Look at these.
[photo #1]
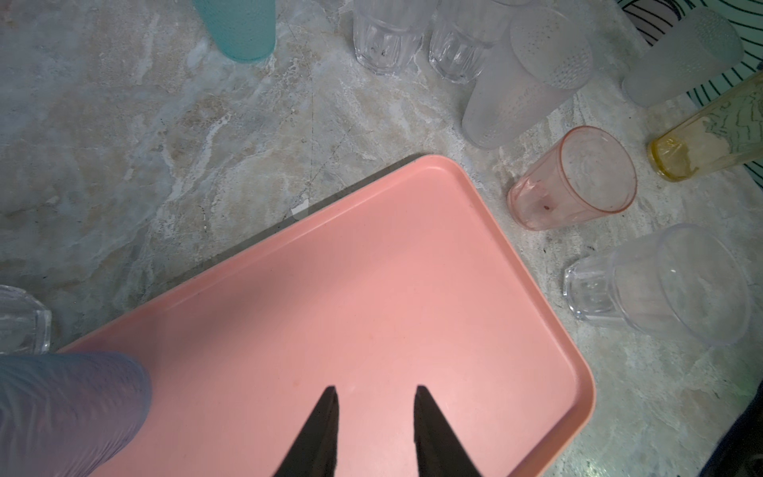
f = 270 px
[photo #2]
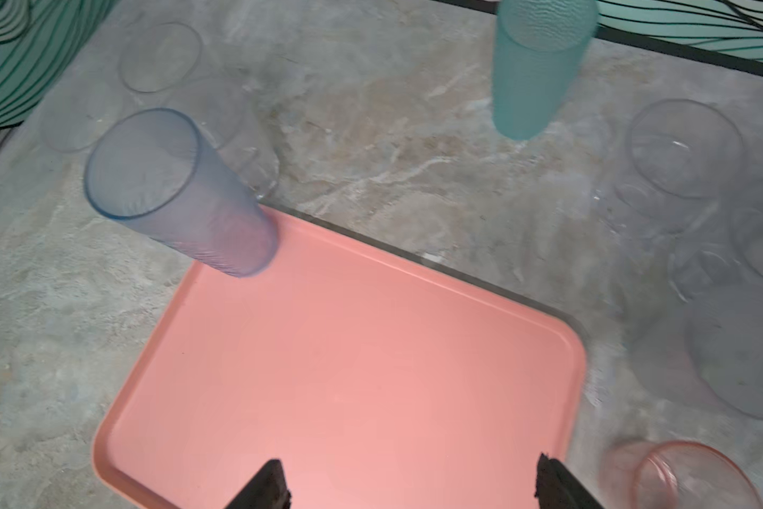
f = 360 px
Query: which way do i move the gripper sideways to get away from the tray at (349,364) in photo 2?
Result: Right.
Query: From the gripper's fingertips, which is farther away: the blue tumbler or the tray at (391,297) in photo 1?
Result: The blue tumbler.
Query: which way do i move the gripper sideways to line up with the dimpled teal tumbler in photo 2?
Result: Right.
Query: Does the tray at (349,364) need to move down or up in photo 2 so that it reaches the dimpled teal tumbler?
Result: Up.
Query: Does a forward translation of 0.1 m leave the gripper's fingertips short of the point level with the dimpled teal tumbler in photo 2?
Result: Yep.
